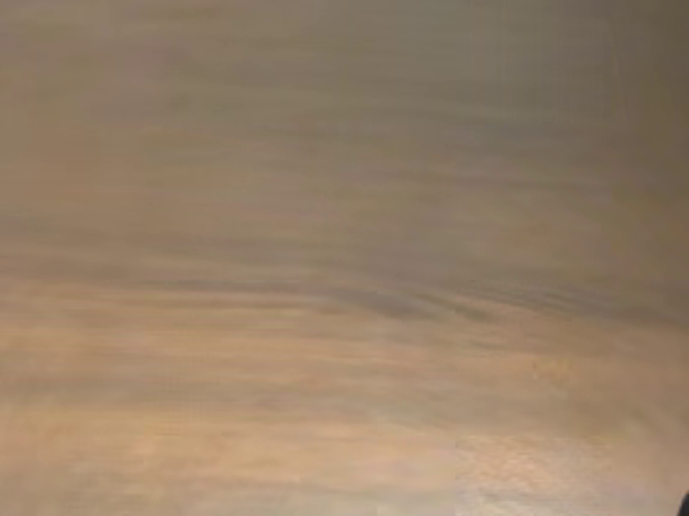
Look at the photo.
Input: How much is the distance from the spot at pixel [74, 247] to the spot at pixel [605, 205]?
(1) 20.1 in
(2) 30.5 in
(3) 13.2 in
Output: (3)
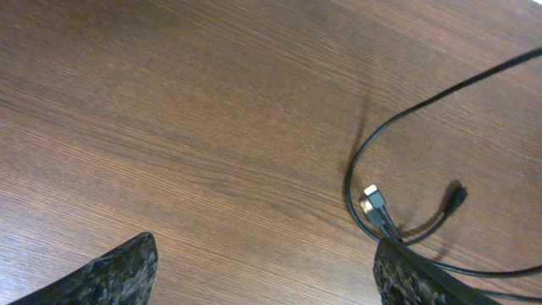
Input: How much is the distance from the spot at pixel [399, 196] to the spot at pixel [520, 268]?
(1) 7.5 in
(2) 1.8 in
(3) 15.4 in
(4) 3.6 in
Output: (1)
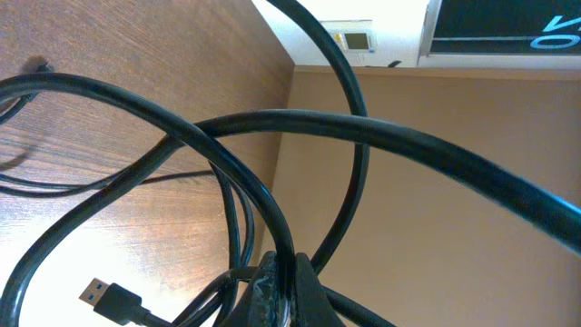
Input: How much is the distance from the spot at pixel [407, 48] to the spot at pixel [205, 164]?
(1) 22.9 in
(2) 37.4 in
Output: (1)
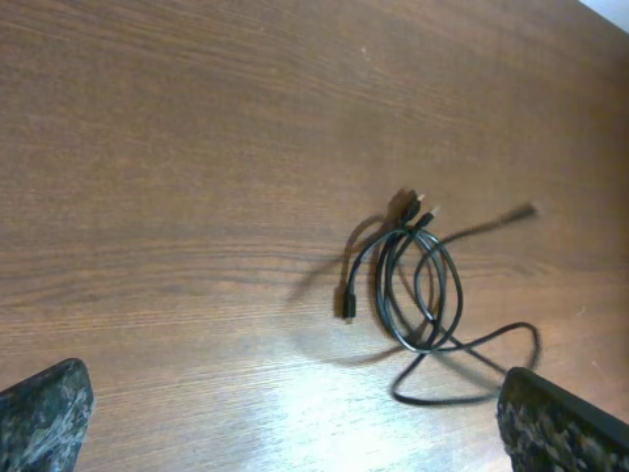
Input: How much is the distance from the spot at pixel [92, 342] to the spot at pixel [104, 329]?
Output: 0.4 in
